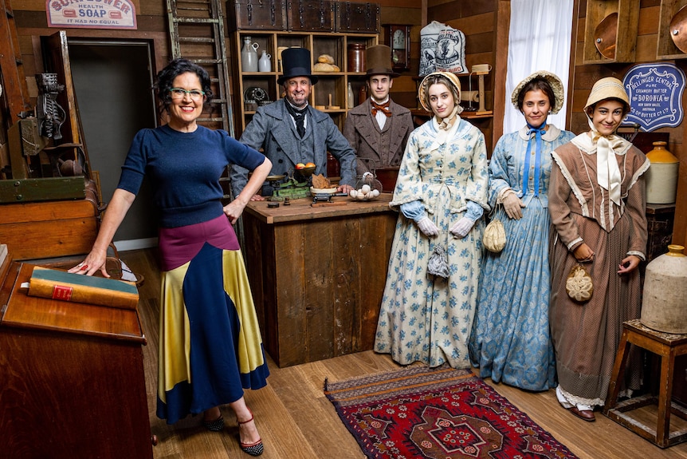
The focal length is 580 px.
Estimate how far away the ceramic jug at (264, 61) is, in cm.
522.7
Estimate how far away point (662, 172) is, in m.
2.816
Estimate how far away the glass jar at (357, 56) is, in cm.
566.0
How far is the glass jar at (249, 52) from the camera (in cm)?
518.0
